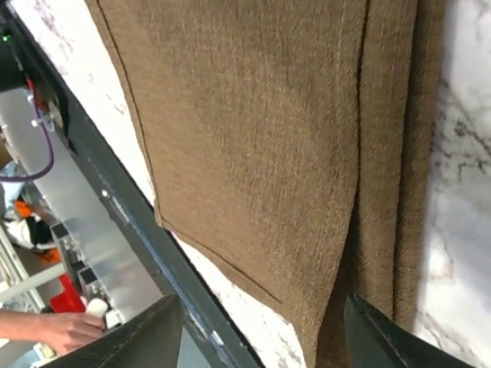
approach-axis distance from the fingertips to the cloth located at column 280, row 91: 73 mm
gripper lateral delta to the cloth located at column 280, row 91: Right: 7 mm
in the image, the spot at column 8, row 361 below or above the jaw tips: Below
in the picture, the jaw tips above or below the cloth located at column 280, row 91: Below
